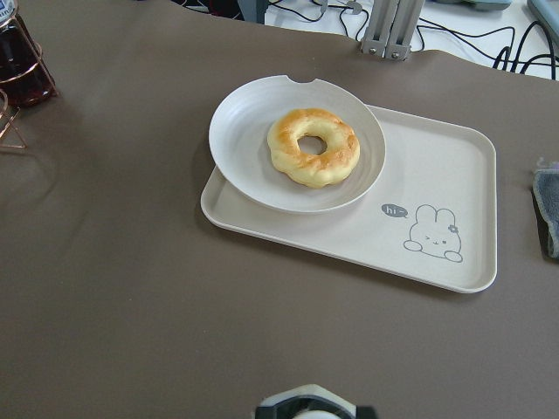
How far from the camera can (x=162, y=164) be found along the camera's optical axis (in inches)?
18.27

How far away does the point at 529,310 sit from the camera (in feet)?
1.259

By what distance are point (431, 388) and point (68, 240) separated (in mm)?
369

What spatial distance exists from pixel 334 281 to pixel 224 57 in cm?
36.2

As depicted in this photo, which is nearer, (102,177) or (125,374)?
(125,374)

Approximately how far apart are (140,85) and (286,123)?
0.218 m

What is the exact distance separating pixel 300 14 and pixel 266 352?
2.300 ft

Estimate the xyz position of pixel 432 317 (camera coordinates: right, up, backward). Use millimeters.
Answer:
(142, -102, -377)

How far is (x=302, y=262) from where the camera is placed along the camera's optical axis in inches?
15.89

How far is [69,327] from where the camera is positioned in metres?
0.360

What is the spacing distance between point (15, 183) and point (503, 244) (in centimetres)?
53.0

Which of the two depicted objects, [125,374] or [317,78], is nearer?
[125,374]

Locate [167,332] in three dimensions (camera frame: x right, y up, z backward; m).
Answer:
(-0.101, -0.111, -0.361)

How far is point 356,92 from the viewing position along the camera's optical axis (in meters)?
0.540

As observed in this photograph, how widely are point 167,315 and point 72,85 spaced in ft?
1.147

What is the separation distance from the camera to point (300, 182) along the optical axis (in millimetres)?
432

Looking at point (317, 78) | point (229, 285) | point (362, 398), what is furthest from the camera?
point (317, 78)

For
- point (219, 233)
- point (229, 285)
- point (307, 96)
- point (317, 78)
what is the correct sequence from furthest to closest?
point (317, 78) > point (307, 96) > point (219, 233) > point (229, 285)

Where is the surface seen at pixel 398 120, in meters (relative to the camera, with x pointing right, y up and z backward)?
(0.148, 0.110, -0.508)

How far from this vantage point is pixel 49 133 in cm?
48.5

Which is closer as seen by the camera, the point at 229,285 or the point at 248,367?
the point at 248,367

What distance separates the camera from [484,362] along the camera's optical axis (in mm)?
356

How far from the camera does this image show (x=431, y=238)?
42.1cm
